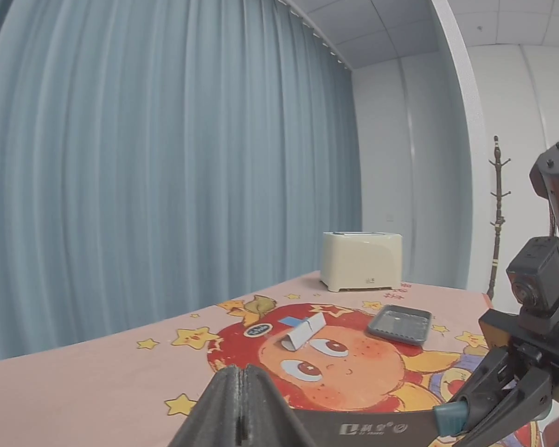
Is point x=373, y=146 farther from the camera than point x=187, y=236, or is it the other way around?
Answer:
Point x=373, y=146
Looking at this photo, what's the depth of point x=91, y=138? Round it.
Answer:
0.6 meters
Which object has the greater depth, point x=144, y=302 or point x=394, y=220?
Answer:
Point x=394, y=220
